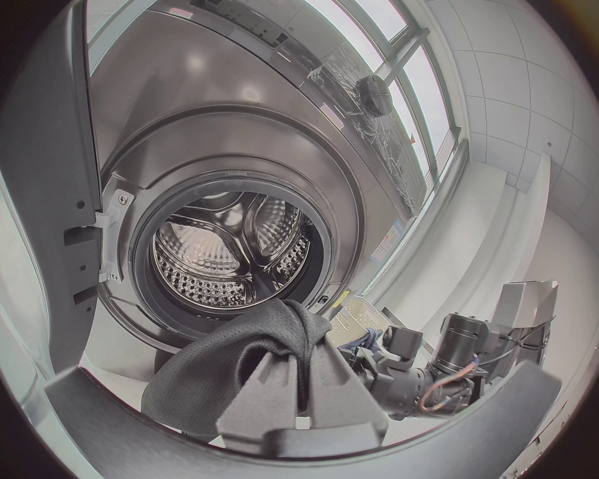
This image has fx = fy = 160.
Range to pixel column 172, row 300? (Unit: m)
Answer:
Around 0.243 metres.
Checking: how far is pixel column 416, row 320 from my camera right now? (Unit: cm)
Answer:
Depth: 171.4 centimetres.
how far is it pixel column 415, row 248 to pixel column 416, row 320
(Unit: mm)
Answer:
It's about 968 millimetres.
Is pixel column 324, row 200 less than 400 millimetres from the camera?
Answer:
yep
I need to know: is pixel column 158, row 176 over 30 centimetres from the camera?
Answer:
nope
